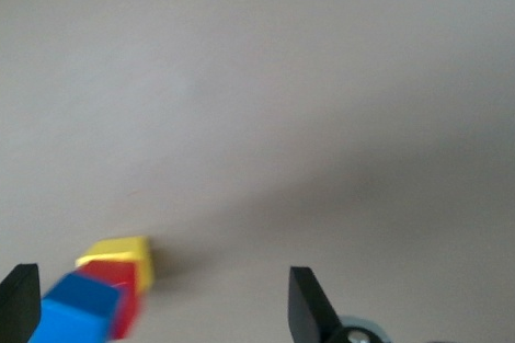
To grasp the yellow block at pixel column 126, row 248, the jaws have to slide left.
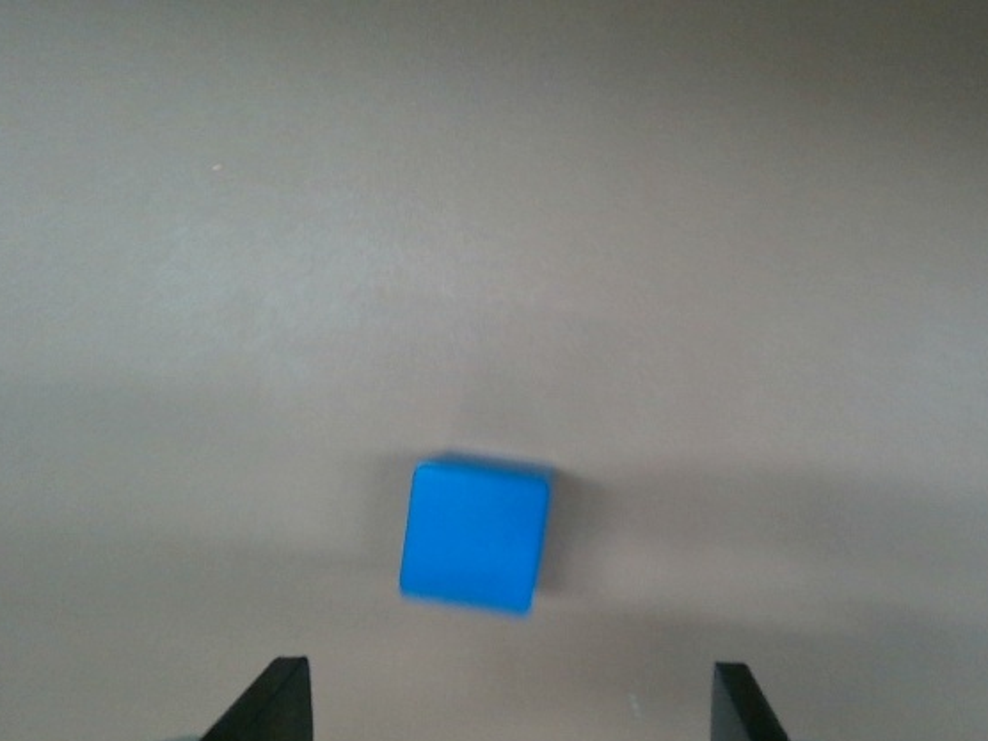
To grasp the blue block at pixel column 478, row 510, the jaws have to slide left.
